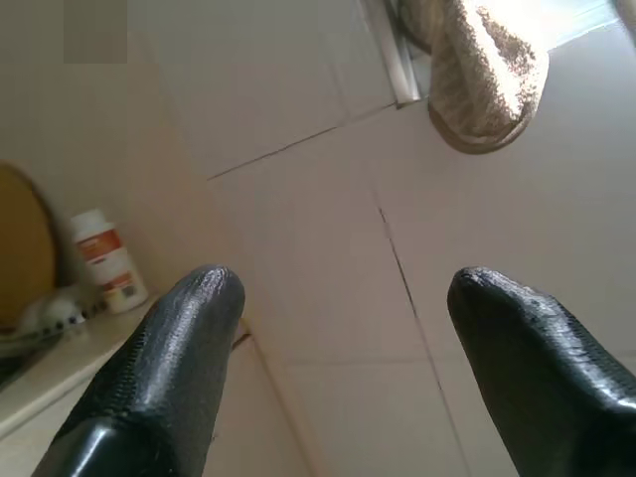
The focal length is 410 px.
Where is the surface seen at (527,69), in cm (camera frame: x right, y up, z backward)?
(13.5, 11.1, -26.3)

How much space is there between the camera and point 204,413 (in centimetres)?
7.2

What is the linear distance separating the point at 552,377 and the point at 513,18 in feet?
0.887

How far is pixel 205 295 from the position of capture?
0.081 metres

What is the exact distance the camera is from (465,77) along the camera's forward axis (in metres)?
0.269

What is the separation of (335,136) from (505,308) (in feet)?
1.117

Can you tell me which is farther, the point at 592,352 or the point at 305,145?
the point at 305,145

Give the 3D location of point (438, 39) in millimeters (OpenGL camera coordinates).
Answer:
(81, 136, -276)

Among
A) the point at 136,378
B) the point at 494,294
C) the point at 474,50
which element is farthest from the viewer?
the point at 474,50

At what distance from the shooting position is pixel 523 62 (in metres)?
0.262

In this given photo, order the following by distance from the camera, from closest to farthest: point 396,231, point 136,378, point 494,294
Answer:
point 136,378 → point 494,294 → point 396,231

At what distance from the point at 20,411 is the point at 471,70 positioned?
17.74 inches

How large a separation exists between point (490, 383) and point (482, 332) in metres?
0.010

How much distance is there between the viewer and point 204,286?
3.30 inches

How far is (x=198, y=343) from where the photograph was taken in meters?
0.071

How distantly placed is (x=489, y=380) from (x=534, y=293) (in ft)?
0.066

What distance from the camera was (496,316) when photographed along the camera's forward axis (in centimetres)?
7.9

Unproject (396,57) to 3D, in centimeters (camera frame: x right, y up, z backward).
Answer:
(6.4, 15.2, -33.9)

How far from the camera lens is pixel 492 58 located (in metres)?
0.258

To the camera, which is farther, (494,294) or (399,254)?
(399,254)

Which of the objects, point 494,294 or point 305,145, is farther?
point 305,145

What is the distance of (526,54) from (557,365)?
26.1cm

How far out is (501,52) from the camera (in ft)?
0.852
